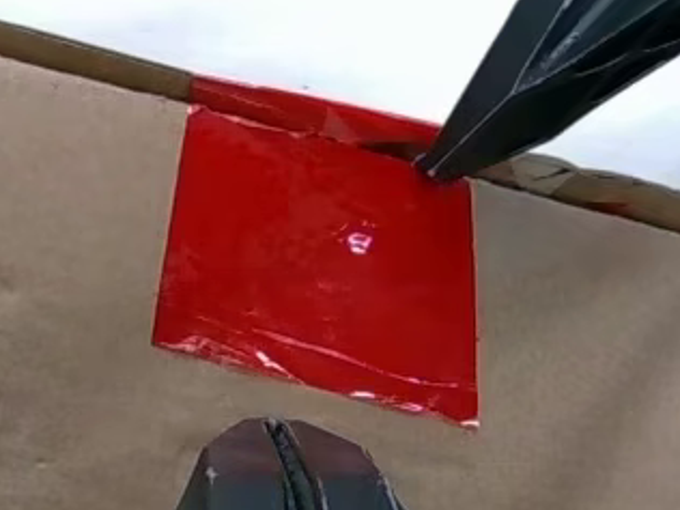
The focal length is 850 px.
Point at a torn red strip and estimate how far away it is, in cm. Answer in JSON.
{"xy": [317, 267], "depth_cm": 11.6}
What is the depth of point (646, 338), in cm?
11.8
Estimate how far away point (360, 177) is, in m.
0.123
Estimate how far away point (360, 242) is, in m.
0.119
